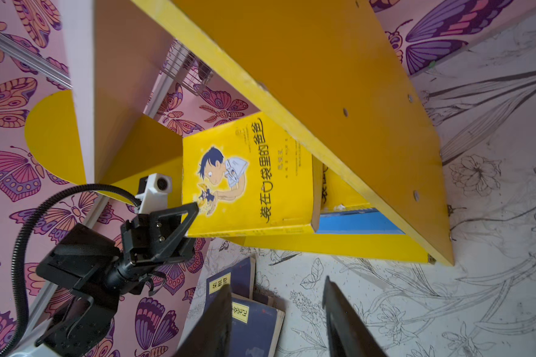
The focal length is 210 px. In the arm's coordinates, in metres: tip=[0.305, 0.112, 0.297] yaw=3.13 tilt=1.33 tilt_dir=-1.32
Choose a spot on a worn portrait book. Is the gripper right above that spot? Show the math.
Worn portrait book: at (252, 176)
Where the gripper would land: (452, 346)
Offset right in the picture ≈ -0.077 m
Offset up in the picture ≈ 0.145 m
Picture right, in the arm's axes = (cos(yaw), sin(yaw)) = (cos(3.13), sin(3.13)) = (-1.000, 0.012)
Picture up, in the arm's axes = (-sin(yaw), cos(yaw)) = (-0.012, -1.000)
Move = offset right * picture right + offset up * picture up = -0.077 * (-1.000, 0.012) + 0.145 * (-0.012, -1.000) = (0.075, -0.146) m
Target = tip + move = (0.305, 0.112) + (0.075, -0.146) = (0.380, -0.034) m
Distance to move = sqrt(0.075^2 + (-0.146)^2) = 0.164 m
Lined up (within 0.02 m)? 0.164 >= 0.02, so no
